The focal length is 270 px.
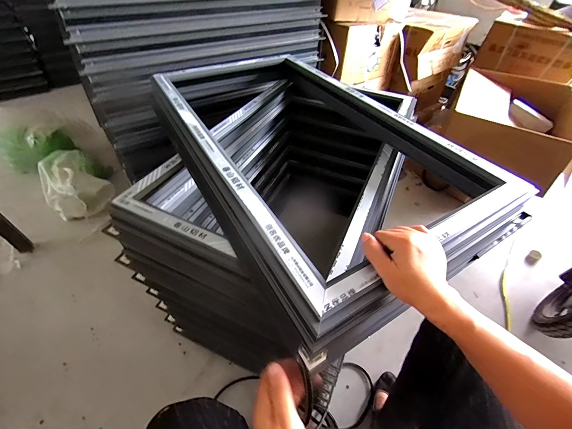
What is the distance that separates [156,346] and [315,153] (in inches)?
38.92

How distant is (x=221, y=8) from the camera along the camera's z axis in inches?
41.84

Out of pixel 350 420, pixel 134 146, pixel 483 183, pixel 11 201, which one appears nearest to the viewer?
pixel 483 183

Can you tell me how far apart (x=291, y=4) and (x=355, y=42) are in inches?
12.76

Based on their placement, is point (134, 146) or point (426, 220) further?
point (426, 220)

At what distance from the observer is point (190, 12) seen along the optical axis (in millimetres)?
1040

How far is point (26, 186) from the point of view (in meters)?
1.450

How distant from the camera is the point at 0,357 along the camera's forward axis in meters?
0.895

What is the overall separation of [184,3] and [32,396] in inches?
55.72

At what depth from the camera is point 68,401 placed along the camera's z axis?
2.701 ft

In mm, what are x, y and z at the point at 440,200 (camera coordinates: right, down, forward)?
(852, -78, 1475)

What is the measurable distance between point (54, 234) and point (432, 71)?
2.157m

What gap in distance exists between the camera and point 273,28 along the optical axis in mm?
1116

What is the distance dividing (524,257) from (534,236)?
10.1 cm

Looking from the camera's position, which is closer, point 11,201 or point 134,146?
point 134,146

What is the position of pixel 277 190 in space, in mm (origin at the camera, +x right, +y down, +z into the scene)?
(-41, -120, 1359)

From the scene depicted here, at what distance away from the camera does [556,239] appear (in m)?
1.160

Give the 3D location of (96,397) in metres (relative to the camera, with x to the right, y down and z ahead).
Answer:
(-0.588, 0.569, 0.837)

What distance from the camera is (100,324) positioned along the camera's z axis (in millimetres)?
979

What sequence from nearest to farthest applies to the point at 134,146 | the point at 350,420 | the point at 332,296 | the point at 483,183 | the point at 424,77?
the point at 332,296, the point at 483,183, the point at 350,420, the point at 134,146, the point at 424,77

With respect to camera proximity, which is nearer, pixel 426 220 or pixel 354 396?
pixel 354 396

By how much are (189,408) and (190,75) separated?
856 mm

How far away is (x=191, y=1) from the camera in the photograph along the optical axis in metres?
1.021
